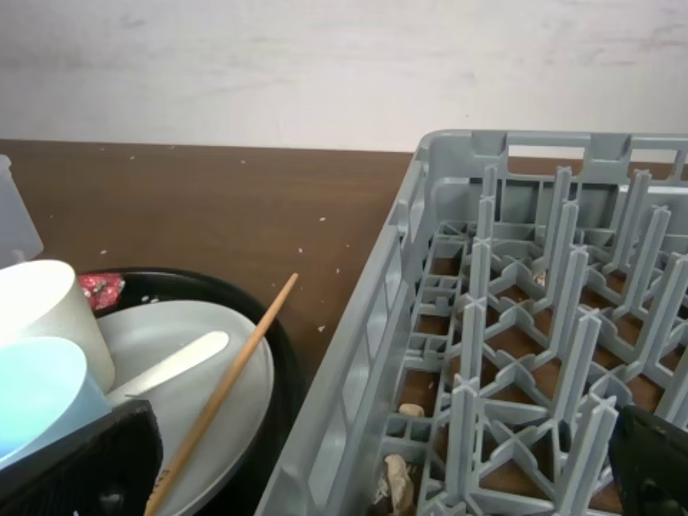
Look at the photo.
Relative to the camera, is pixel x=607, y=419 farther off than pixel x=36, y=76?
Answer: Nope.
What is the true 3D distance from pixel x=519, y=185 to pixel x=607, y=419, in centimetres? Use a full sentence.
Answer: The distance separating pixel x=519, y=185 and pixel x=607, y=419 is roughly 27.1 cm.
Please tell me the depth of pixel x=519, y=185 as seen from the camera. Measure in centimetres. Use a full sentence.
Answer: From the lens, pixel x=519, y=185 is about 40.3 cm away.
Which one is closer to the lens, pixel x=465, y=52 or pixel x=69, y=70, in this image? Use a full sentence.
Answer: Of pixel x=465, y=52 and pixel x=69, y=70, the shallower in depth is pixel x=465, y=52.
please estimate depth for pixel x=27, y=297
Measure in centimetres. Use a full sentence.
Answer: The depth at pixel x=27, y=297 is 30.9 cm.
